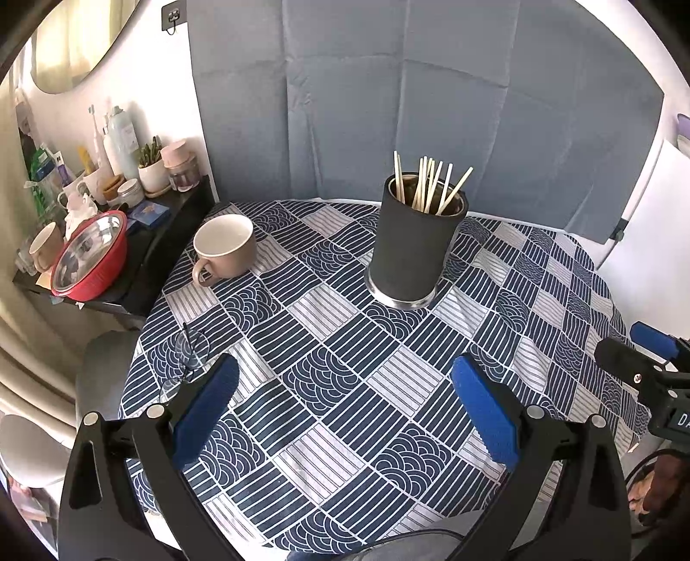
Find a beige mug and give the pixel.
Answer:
(224,248)

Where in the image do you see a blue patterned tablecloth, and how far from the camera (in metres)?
(345, 345), 0.341 metres

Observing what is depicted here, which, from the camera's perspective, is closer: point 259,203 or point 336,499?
point 336,499

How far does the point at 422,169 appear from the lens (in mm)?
323

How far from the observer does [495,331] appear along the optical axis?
1.180 ft

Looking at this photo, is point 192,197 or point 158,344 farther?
point 192,197

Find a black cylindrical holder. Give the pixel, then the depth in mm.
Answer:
(410, 250), 311 mm

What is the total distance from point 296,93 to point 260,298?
14.12 inches

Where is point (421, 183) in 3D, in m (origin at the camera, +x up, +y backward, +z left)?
(0.132, -0.328, -0.103)

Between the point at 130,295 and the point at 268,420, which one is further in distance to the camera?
the point at 130,295

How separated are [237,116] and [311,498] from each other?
1.980 feet

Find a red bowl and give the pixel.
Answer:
[93, 259]

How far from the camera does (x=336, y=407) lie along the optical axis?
0.937 ft

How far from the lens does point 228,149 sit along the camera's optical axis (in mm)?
458

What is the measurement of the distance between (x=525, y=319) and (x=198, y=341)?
1.683 ft

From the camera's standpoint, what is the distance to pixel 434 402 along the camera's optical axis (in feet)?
0.95

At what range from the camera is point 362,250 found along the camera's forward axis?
1.509 ft

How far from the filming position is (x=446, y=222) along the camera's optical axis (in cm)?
27.3

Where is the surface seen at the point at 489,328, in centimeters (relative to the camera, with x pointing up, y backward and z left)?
(-7.3, -36.5, -22.7)

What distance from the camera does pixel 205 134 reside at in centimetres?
42.6

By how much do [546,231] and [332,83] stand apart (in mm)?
626
